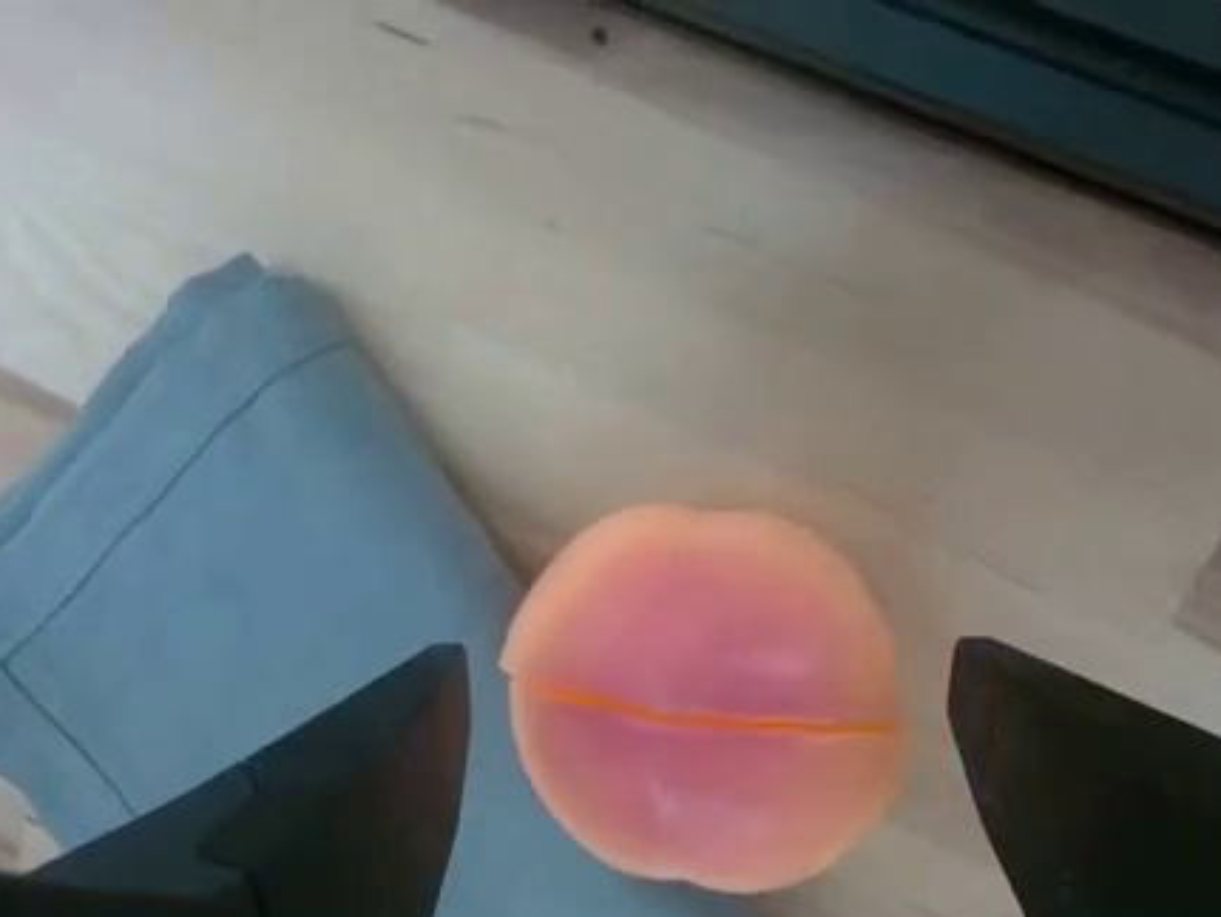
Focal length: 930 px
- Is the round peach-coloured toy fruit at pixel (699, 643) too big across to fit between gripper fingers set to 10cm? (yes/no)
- no
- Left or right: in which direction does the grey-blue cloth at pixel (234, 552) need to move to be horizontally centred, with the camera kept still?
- right
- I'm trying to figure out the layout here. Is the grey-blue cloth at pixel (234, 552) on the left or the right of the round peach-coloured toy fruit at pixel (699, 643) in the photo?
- left
